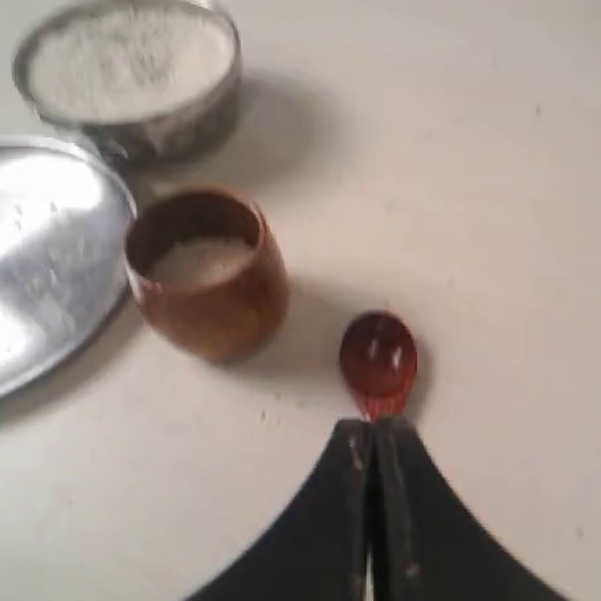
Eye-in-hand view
1. Hooking the steel bowl seen at column 174, row 133 and towing it leftward across the picture would take it which way, away from the centre or toward the centre?
away from the centre
2. Which side of the gripper, left or right, faces toward the reddish-brown wooden cup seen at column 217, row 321 in the camera image?
left
